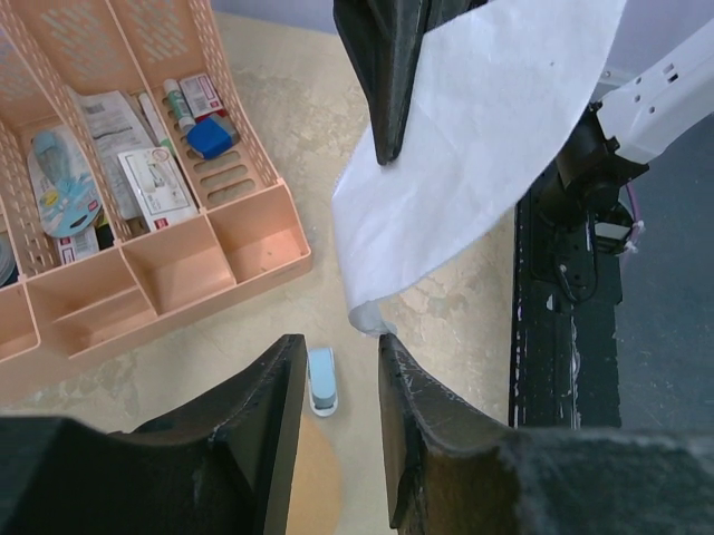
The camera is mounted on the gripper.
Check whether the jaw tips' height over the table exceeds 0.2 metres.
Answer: Yep
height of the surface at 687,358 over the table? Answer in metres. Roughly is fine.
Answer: 0.00
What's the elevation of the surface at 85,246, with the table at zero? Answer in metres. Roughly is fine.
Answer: 0.02
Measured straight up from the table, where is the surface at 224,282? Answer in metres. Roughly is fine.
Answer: 0.03
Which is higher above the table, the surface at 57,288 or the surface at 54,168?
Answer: surface at 57,288
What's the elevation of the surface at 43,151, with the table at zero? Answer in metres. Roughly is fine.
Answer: 0.04
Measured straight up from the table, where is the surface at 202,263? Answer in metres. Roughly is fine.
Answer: 0.03
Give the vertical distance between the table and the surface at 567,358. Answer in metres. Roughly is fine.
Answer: 0.00
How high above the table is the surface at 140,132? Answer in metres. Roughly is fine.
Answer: 0.03
